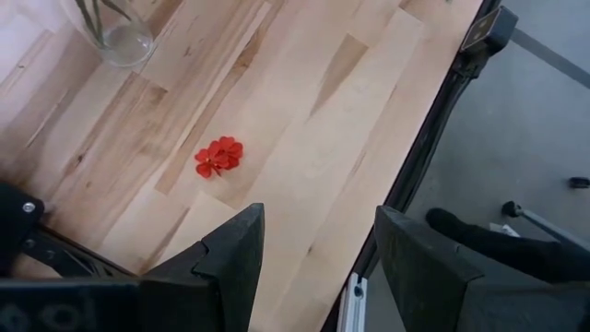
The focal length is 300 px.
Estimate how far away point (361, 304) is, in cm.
30.8
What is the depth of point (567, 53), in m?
1.41
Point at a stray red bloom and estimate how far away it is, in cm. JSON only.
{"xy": [219, 157], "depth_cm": 31.6}
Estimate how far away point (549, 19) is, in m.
1.42
